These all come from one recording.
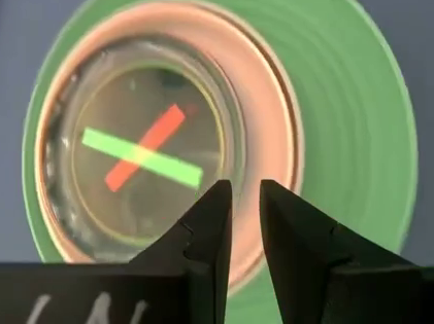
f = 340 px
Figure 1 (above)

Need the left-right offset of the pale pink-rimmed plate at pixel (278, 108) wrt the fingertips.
right by 2.4 cm
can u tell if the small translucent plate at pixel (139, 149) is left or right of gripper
left
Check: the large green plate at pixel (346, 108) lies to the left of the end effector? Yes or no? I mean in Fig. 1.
no
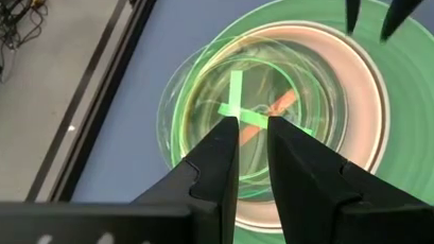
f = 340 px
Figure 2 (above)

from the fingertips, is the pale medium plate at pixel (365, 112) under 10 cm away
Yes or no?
no
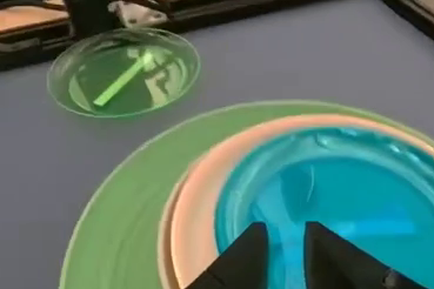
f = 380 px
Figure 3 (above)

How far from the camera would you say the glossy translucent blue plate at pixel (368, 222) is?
around 23.1 cm
